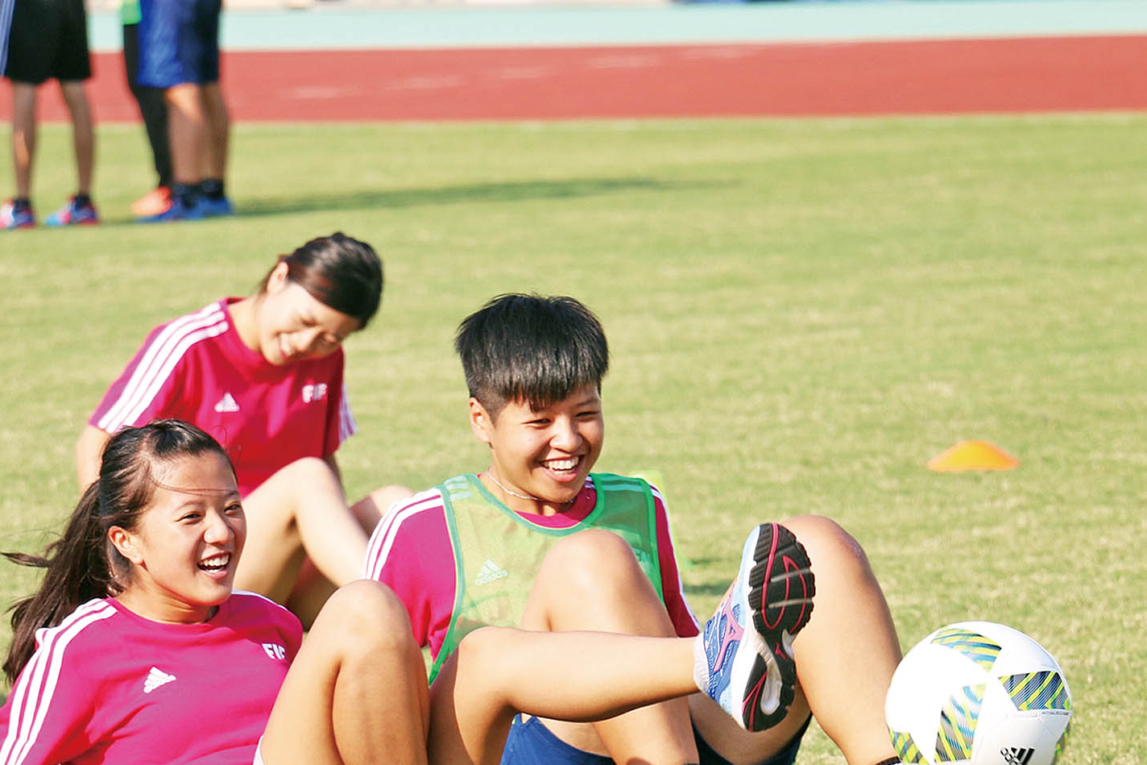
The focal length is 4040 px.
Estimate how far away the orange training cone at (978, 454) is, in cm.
1443.0
